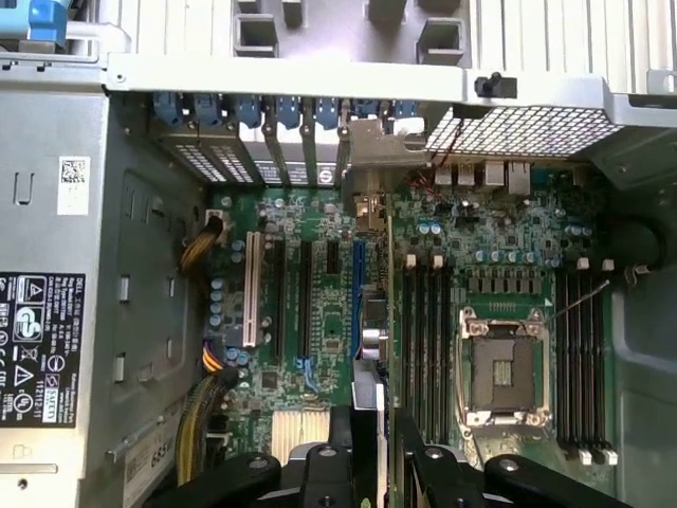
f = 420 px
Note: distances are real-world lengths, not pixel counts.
how far is it point 136,272 to point 304,181
Answer: Around 143mm, point to point.
Of the two, point 213,381 and point 309,181, which is closest to the camera?
Answer: That would be point 213,381.
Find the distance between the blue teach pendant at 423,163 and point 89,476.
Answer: I can't spot any blue teach pendant.
Report the depth value at the motherboard at 339,350.
Answer: It's roughly 323mm from the lens.
